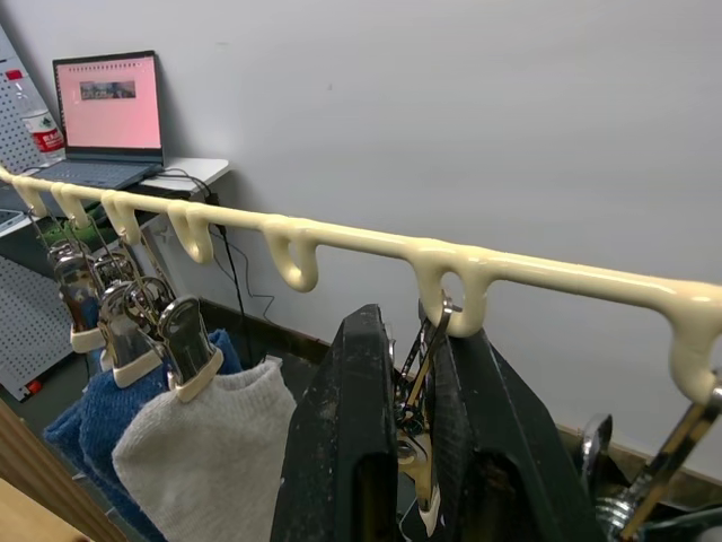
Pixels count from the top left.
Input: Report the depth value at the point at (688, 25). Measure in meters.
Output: 0.502 meters
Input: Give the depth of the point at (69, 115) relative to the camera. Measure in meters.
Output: 1.133 meters
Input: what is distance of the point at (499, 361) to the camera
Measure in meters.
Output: 0.077 meters
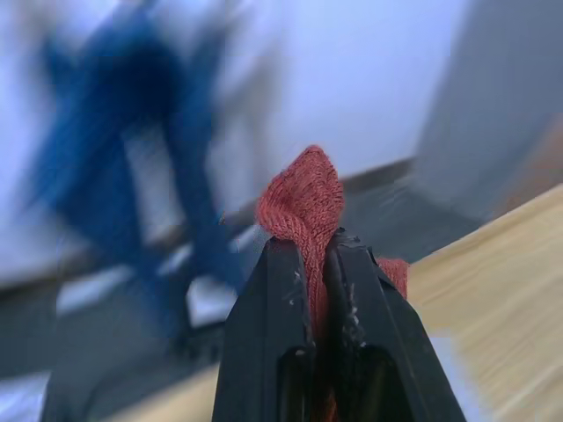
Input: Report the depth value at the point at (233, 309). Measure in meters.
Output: 0.064 meters
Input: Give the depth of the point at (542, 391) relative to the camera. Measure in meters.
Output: 0.196 meters
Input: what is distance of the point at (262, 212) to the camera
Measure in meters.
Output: 0.084 meters
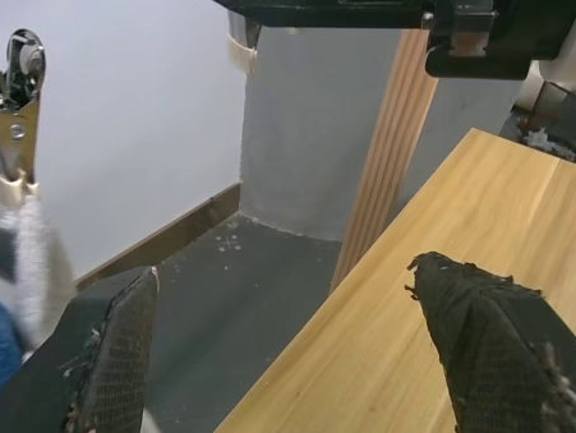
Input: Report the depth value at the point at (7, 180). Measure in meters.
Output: 0.156 meters
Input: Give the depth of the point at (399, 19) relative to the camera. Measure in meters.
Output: 0.127 meters
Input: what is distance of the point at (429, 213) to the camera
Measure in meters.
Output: 0.457 meters
